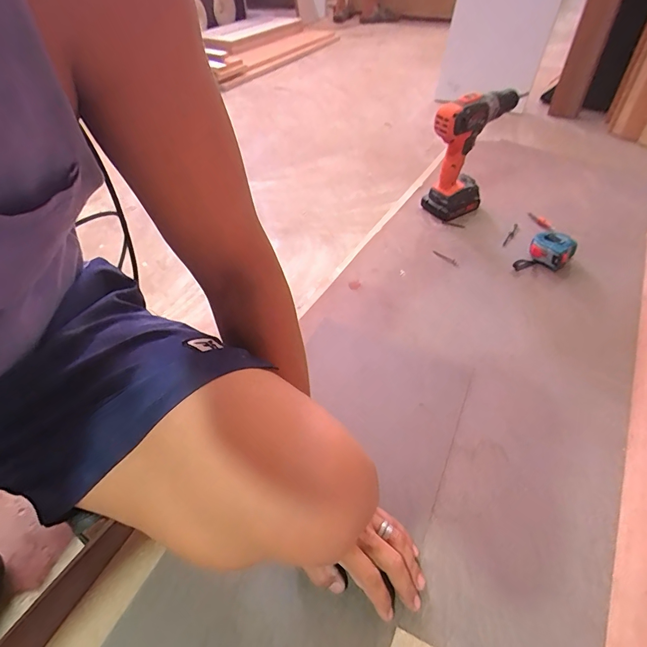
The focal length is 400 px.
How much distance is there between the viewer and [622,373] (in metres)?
0.57

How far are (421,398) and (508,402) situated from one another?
0.12 meters

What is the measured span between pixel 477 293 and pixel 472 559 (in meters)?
0.42

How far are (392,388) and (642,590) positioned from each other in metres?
0.31

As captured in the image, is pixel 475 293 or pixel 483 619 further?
pixel 475 293

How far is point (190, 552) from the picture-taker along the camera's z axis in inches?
10.46

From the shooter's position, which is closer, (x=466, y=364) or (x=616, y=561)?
(x=616, y=561)

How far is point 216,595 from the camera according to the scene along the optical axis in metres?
0.39

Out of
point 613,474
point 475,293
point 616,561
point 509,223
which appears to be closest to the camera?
point 616,561

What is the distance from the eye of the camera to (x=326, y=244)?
3.296ft

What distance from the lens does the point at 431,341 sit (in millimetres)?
622

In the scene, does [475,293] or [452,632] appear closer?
[452,632]

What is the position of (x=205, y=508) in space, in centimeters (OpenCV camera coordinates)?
(-7.4, 11.6, 25.4)

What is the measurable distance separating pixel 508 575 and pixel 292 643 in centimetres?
22.2

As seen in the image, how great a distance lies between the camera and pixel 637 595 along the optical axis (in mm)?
352

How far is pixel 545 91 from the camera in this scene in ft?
5.80

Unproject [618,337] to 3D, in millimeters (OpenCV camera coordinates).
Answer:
(444, 21, 610)

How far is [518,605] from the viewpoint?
15.32 inches

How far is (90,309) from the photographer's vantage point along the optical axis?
1.173 ft

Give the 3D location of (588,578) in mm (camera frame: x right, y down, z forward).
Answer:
(263, 253, 401)

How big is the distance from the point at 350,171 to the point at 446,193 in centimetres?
43.0

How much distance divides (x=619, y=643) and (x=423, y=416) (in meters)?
0.27

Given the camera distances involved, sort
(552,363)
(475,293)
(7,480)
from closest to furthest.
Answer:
(7,480) → (552,363) → (475,293)
